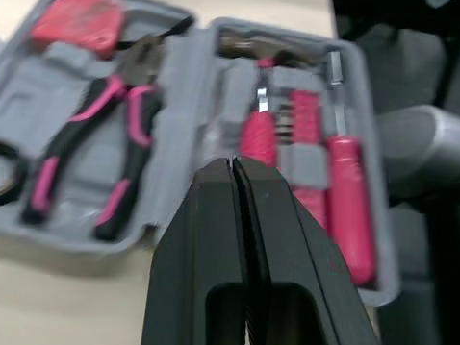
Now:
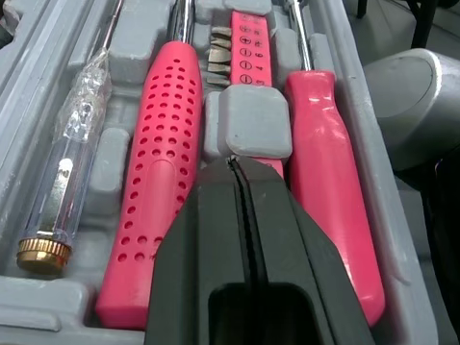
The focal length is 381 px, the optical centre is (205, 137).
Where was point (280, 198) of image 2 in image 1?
on the gripper
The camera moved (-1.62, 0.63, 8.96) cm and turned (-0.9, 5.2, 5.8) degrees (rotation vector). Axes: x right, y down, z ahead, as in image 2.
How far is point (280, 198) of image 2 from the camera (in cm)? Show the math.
In image 1: it moves with the camera, so can't triangulate
Estimated depth ≈ 7.3 cm
